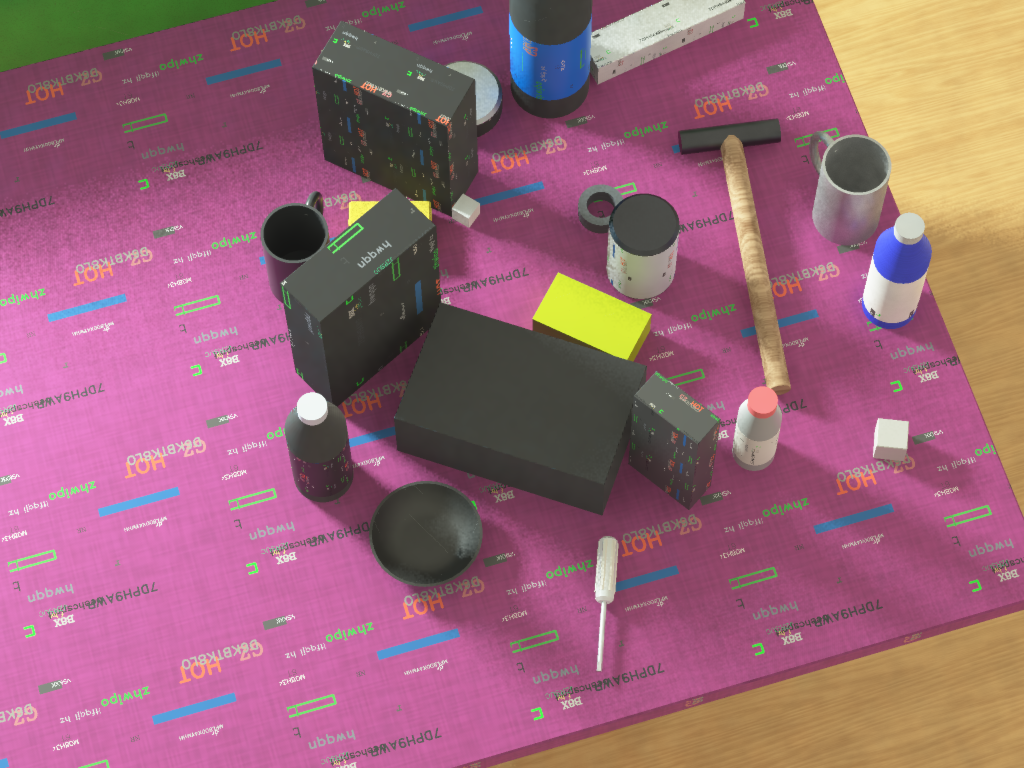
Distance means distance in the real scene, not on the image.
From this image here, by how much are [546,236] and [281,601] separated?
1.648ft

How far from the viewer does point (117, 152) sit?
122.85 inches

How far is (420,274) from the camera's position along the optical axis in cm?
290.0

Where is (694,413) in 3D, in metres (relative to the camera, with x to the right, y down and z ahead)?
(0.180, 0.029, 2.795)

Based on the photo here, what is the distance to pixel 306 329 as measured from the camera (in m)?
2.853

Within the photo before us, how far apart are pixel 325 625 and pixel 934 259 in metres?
1.493

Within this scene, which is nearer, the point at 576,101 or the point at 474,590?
the point at 474,590

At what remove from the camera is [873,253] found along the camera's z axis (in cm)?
294.2

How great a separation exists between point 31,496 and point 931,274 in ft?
5.230

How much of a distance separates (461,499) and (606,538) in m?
0.155

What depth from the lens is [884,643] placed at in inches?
113.45

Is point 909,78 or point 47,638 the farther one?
point 909,78

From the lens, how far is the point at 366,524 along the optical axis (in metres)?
2.936

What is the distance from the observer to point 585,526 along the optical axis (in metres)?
2.934

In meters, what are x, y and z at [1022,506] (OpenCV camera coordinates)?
(0.707, 0.170, 3.916)

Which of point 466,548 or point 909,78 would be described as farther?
point 909,78

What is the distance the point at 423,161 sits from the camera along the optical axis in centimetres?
299.9
